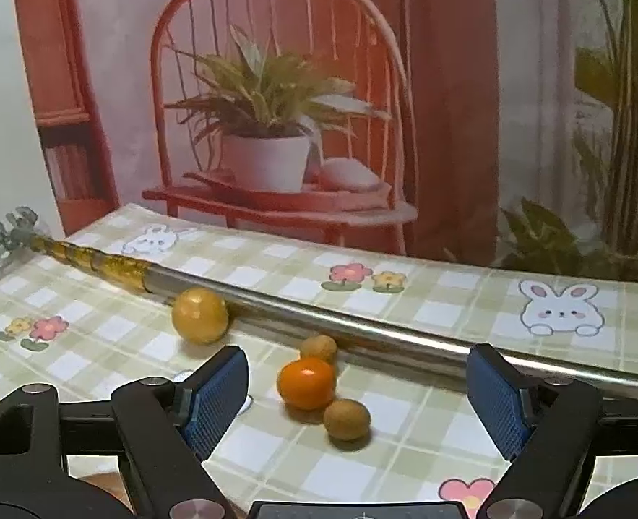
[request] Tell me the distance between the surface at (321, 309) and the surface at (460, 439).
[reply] 155 mm.
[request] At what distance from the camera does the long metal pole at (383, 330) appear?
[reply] 393 mm.
